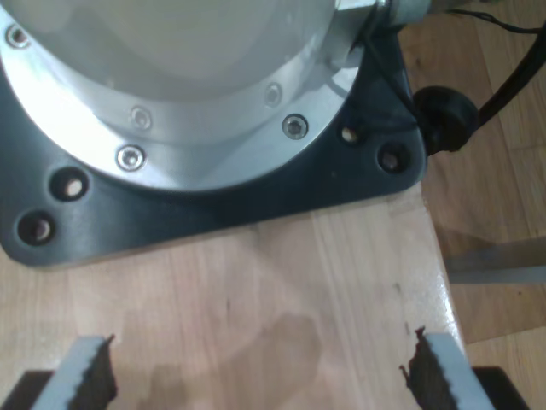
- Guess how far the surface at <283, 190> is from the lens.
- 17.8 centimeters.
- Guess how far the surface at <501, 235> is from the lens.
- 105.7 centimeters.
- Guess how far the surface at <285, 322> is from the lens.
- 17.8 centimeters.
- Guess how far the surface at <317, 66> is from the lens.
- 17.0 centimeters.
